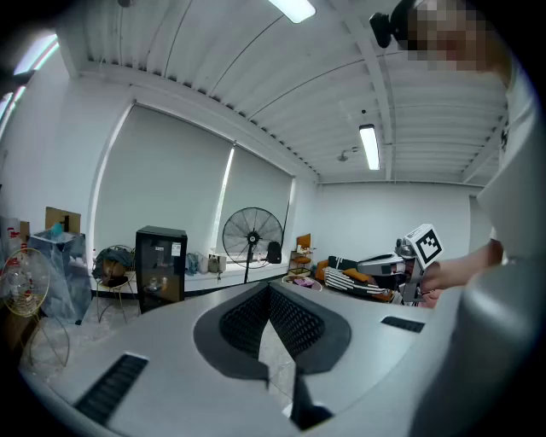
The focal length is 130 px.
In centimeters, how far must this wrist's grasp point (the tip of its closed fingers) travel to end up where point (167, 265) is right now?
107.8

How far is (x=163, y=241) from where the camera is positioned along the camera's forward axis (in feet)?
2.541

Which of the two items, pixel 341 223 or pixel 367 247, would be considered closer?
pixel 367 247

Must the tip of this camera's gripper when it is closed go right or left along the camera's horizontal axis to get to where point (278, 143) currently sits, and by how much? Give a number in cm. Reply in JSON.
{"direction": "right", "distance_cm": 16.6}

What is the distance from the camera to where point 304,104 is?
138.6 centimetres

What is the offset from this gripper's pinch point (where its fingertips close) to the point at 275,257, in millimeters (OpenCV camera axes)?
(102, 778, 2546)

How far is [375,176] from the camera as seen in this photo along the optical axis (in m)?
2.609

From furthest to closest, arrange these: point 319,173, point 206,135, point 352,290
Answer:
point 319,173 > point 352,290 > point 206,135

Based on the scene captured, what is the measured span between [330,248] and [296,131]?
2.883m

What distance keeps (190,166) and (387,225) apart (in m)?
4.046

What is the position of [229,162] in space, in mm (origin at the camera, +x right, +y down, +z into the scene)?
(-680, -945, 2051)

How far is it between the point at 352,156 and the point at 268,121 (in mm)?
1864

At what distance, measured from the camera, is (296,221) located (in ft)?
10.215

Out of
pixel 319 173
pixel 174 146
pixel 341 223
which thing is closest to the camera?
pixel 174 146

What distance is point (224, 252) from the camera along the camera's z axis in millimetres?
2104

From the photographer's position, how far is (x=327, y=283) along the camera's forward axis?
100.19 inches

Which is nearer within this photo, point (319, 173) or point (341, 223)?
point (341, 223)

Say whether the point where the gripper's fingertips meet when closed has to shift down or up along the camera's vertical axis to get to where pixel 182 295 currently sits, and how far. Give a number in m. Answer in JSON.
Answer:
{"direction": "down", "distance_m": 0.590}

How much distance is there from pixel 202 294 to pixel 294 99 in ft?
10.004

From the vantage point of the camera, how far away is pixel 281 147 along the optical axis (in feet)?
8.021

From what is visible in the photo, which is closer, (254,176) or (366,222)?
(254,176)

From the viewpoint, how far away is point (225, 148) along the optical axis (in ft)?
6.418

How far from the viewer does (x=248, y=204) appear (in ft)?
7.813

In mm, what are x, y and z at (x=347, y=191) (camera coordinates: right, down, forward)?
(2115, -720, 3173)

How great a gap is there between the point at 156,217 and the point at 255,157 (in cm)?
196.7

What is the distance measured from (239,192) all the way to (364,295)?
10.424 feet

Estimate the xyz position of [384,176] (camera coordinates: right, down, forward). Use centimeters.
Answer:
(277.9, -101.7, 245.4)
